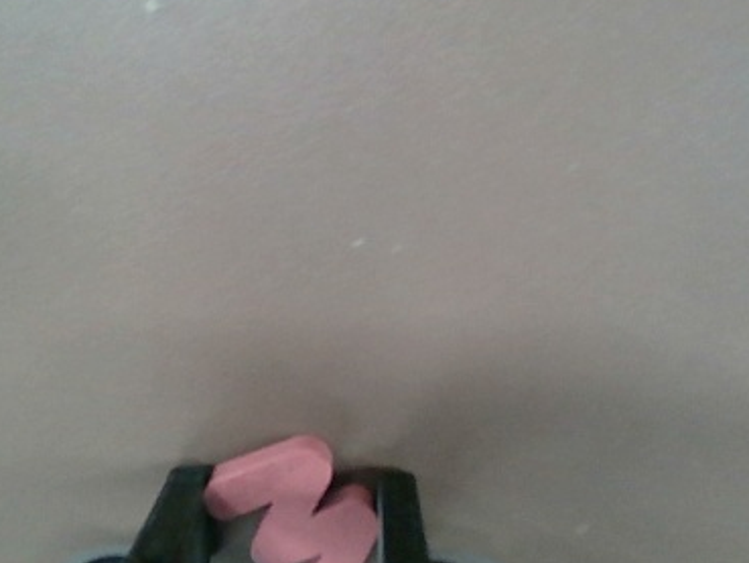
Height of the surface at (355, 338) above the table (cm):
0.0
